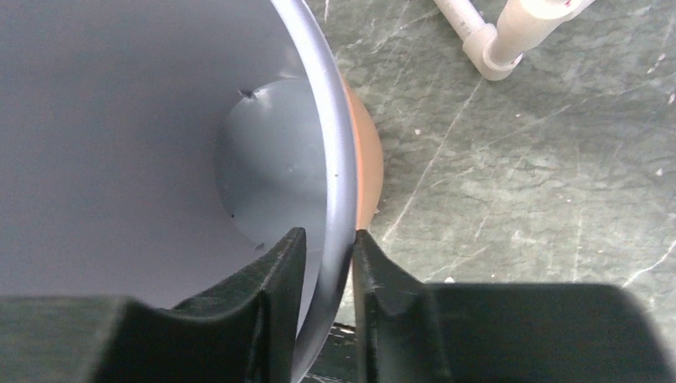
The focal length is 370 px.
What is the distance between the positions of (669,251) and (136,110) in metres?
0.471

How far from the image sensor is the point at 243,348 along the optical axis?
0.062 metres

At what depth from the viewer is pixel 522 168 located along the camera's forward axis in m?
0.358

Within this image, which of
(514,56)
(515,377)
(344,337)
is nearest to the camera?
(515,377)

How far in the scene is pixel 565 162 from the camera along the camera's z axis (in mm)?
348

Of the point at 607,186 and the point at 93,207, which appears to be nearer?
the point at 93,207

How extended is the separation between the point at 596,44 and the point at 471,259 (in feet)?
0.775

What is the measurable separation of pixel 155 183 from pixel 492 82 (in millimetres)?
324

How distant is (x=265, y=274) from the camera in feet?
0.312

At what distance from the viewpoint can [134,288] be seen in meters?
0.275

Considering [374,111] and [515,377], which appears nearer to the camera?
[515,377]

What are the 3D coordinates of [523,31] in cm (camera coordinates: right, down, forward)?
(11.1, -9.6, 21.6)

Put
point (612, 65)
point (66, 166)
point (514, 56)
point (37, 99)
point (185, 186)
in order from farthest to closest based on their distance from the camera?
1. point (612, 65)
2. point (185, 186)
3. point (514, 56)
4. point (66, 166)
5. point (37, 99)

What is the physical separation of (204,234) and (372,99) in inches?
8.51

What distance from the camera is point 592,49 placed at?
0.337 meters

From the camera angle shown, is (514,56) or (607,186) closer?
(514,56)

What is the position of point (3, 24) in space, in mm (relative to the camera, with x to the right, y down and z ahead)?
(-167, -83, 184)

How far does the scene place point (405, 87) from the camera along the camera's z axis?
1.253ft

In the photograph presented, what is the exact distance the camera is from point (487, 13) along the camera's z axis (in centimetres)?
35.7

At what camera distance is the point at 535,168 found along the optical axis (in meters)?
0.355

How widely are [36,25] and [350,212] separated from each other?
19.8 cm

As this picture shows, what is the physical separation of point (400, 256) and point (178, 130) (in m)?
0.250

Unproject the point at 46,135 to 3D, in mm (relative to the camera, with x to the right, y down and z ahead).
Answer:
(-189, -36, 237)
